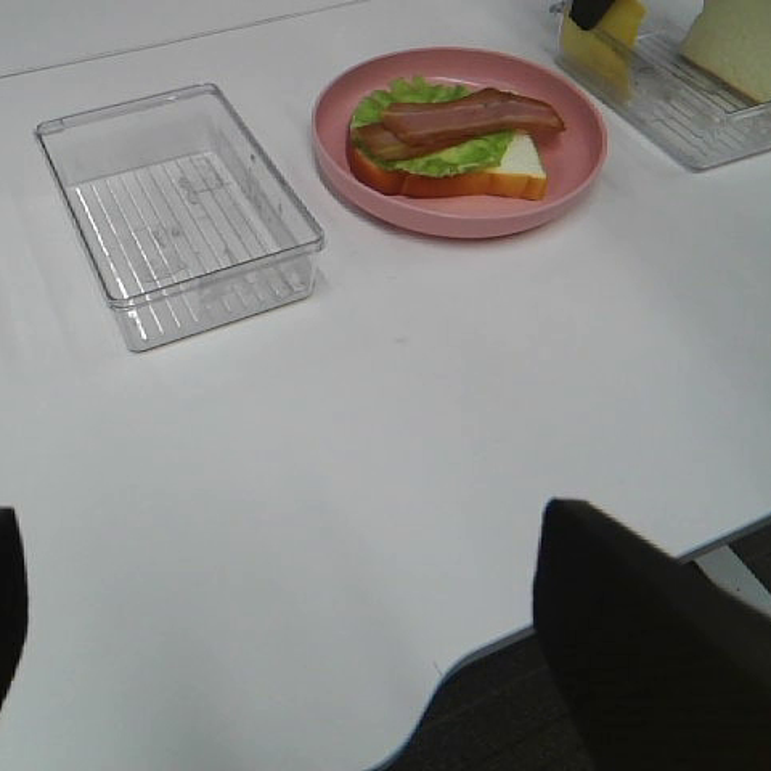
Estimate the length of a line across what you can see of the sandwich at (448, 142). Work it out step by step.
Real size ≈ 13.4 cm
Edge pixels: (351, 127), (540, 157)
Apparent size = sqrt((540 - 351)^2 + (157 - 127)^2) = 191 px
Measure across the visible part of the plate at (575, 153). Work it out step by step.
Real size ≈ 20.3 cm
Edge pixels: (315, 142), (606, 142)
Apparent size = 606 - 315 = 291 px
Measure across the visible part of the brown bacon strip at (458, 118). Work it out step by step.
Real size ≈ 12.1 cm
Edge pixels: (387, 129), (547, 106)
Apparent size = sqrt((547 - 387)^2 + (129 - 106)^2) = 162 px
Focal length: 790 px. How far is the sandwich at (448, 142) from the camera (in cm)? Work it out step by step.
Depth = focal length * real size / apparent size = 790 * 13.4 / 191 = 55.4 cm
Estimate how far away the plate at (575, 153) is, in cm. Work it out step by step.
Depth = focal length * real size / apparent size = 790 * 20.3 / 291 = 55.1 cm
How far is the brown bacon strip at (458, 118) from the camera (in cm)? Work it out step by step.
Depth = focal length * real size / apparent size = 790 * 12.1 / 162 = 59.0 cm
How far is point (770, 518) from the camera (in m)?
0.402
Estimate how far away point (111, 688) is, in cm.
34.6
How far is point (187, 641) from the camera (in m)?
0.359
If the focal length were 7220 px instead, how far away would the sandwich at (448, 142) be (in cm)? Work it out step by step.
Depth = focal length * real size / apparent size = 7220 * 13.4 / 191 = 506.5 cm
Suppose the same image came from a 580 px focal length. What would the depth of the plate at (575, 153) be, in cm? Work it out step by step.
Depth = focal length * real size / apparent size = 580 * 20.3 / 291 = 40.5 cm
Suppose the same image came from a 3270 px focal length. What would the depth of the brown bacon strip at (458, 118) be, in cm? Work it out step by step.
Depth = focal length * real size / apparent size = 3270 * 12.1 / 162 = 244.2 cm
